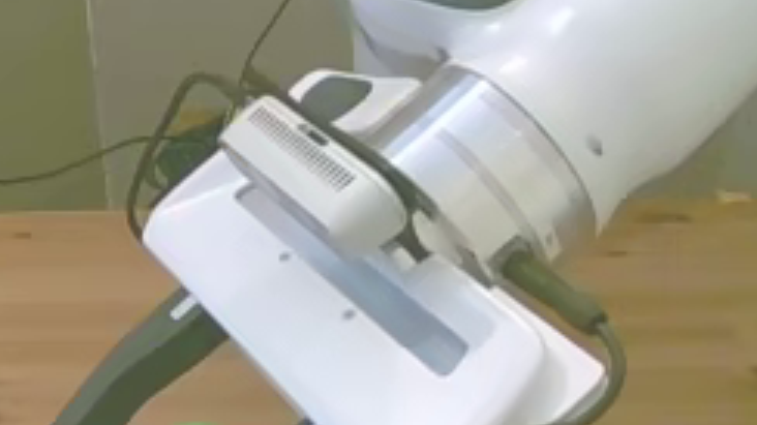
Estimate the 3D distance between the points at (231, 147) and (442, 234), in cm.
11.8
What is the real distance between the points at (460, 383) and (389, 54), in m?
0.175
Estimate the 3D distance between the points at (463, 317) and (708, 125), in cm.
12.7
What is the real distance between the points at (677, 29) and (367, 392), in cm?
16.8
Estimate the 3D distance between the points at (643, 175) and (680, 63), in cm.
4.4
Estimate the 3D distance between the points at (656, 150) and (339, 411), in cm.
15.2
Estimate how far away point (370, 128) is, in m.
0.444
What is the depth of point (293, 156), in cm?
47.7
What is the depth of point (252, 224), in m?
0.477
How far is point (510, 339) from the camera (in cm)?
38.7
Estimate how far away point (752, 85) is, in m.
0.445
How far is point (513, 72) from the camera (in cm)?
42.7
